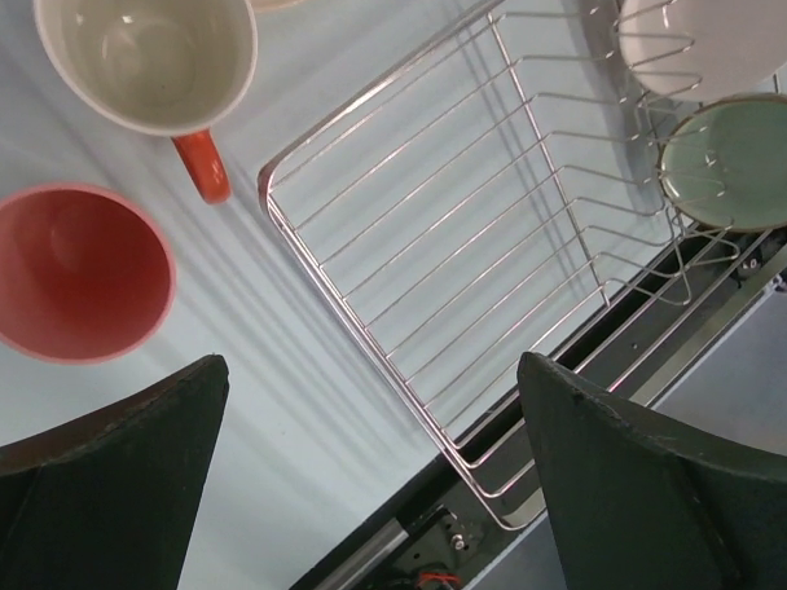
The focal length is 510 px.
Is it false that the pink tumbler at pixel (69, 272) sits right of the photo's centre?
1. no
2. yes
Answer:
2.
Suppose a fan blew on the white shallow plate at pixel (737, 31) from the side that faces away from the centre of the picture. Which way would it get pushed, left or right?
1. right
2. left
Answer:
2.
Would it be wrong to say the gripper is to the left of the pink tumbler at pixel (69, 272) in the wrist camera image?
1. no
2. yes
Answer:
2.
